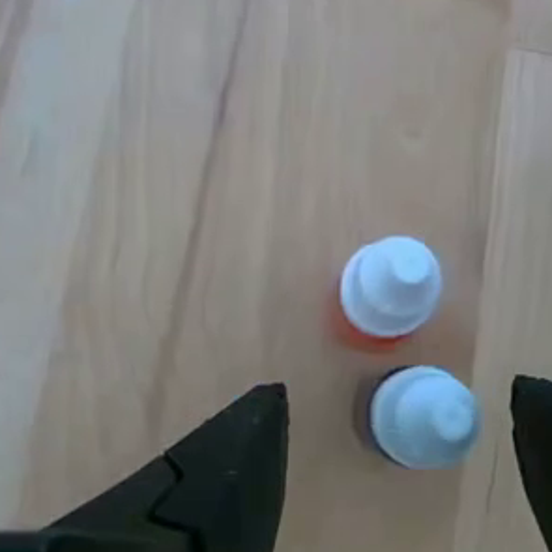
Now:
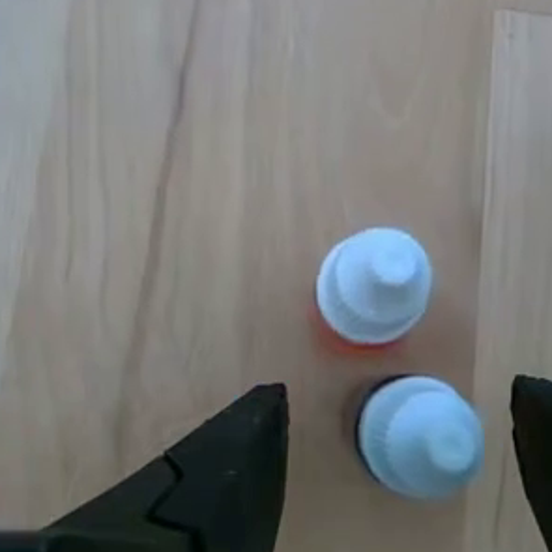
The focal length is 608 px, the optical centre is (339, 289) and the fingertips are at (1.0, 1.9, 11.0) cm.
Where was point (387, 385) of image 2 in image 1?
[397, 374]
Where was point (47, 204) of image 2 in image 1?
[100, 200]
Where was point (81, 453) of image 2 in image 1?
[118, 426]
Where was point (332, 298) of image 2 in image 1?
[354, 294]
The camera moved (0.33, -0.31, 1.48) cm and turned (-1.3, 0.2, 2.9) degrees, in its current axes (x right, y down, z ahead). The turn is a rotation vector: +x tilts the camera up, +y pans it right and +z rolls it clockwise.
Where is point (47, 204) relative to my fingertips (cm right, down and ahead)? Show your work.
Match in image 1: (100, 200)
Lens distortion: small
Without the rotation = (100, 200) rotated by (1.3, -0.2, -2.9) degrees = (92, 198)
Parallax in x = 92 - 47 = 45 px
Pixels from centre = 92 - 339 = -247 px
Depth = (focal length × move right - pixels from centre × move ahead) / parallax = (608 × 0.33 - (-247) × 1.48) / 45 = (200.64 - (-365.56)) / 45 = 566.2 / 45 = 12.6 cm
Right of the camera = (x - centre x) × depth / focal length = (47 - 339) × 12.6 / 608 = -6.1 cm
Down from the camera = (y - centre y) × depth / focal length = (204 - 289) × 12.6 / 608 = -1.8 cm
From the fingertips = (right, down, depth) - fingertips = (-6.1, -1.8, 12.6) - (1.0, 1.9, 11.0) = (-7.1, -3.7, 1.6) cm
Would closing now pinch that exact spot? no
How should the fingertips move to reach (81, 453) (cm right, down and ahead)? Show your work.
Match in image 1: (118, 426)
Lens distortion: small
Without the rotation = (118, 426) rotated by (1.3, -0.2, -2.9) degrees = (124, 423)
Parallax in x = 124 - 81 = 43 px
Pixels from centre = 124 - 339 = -215 px
Depth = (focal length × move right - pixels from centre × move ahead) / parallax = (608 × 0.33 - (-215) × 1.48) / 43 = (200.64 - (-318.2)) / 43 = 518.84 / 43 = 12.1 cm
Right of the camera = (x - centre x) × depth / focal length = (81 - 339) × 12.1 / 608 = -5.1 cm
Down from the camera = (y - centre y) × depth / focal length = (453 - 289) × 12.1 / 608 = 3.3 cm
From the fingertips = (right, down, depth) - fingertips = (-5.1, 3.3, 12.1) - (1.0, 1.9, 11.0) = (-6.1, 1.4, 1.1) cm
Would closing now pinch that exact spot? no
